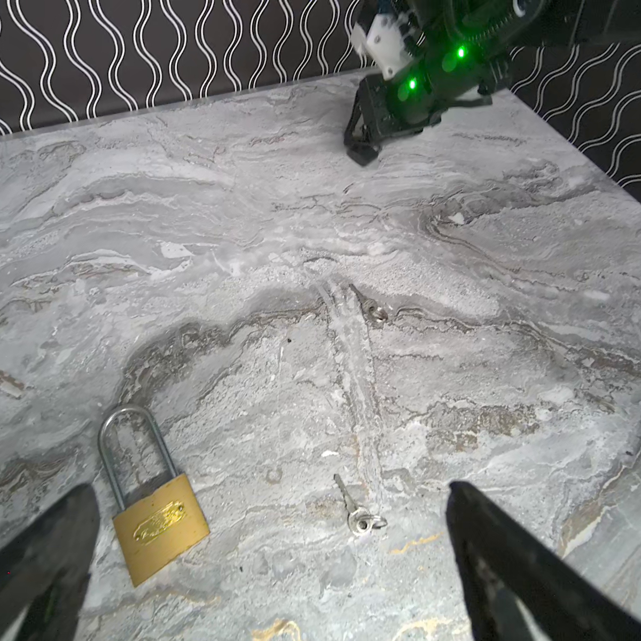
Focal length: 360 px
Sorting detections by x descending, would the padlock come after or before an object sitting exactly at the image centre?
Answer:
after
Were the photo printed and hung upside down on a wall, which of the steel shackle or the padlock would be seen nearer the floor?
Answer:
the steel shackle
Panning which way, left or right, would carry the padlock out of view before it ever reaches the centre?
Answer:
right
